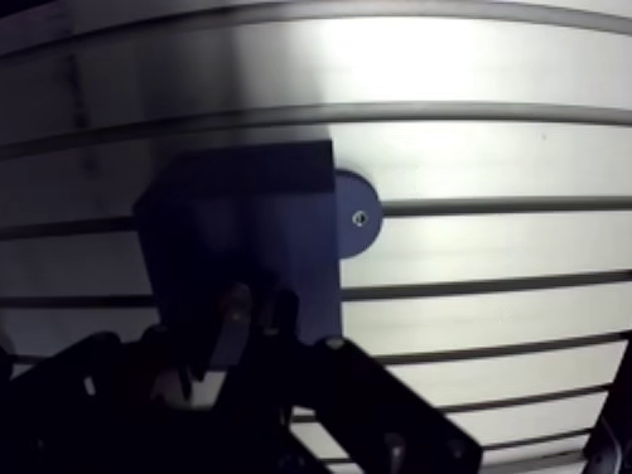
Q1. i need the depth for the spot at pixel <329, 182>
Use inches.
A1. 7.0in.

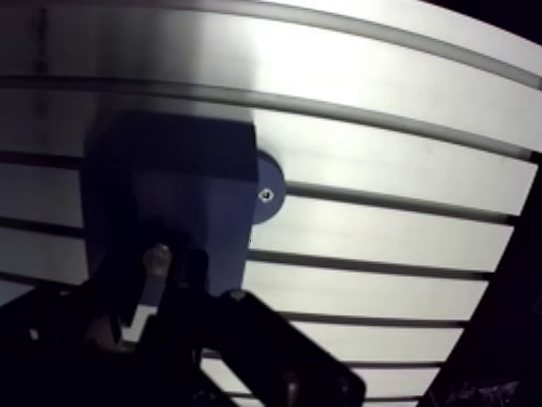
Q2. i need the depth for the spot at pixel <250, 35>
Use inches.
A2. 8.1in.

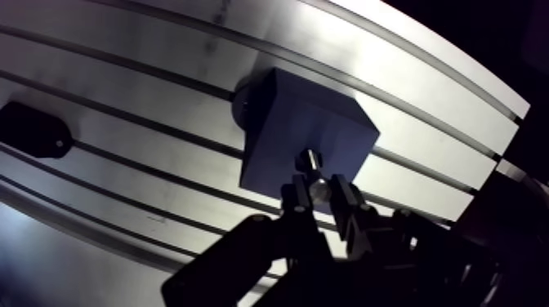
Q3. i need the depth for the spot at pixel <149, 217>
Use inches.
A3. 13.0in.

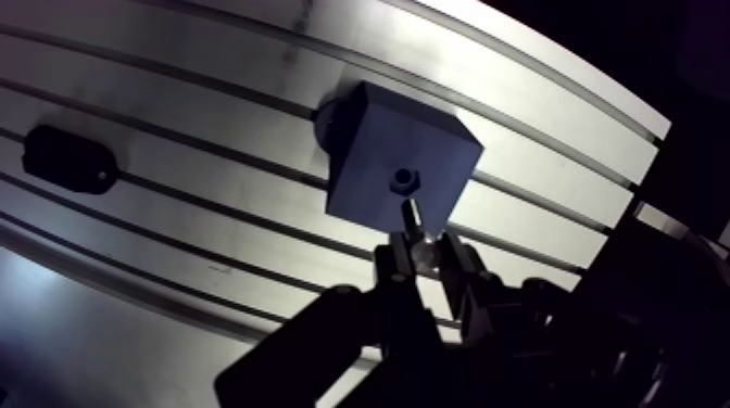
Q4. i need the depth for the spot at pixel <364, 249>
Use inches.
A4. 14.1in.

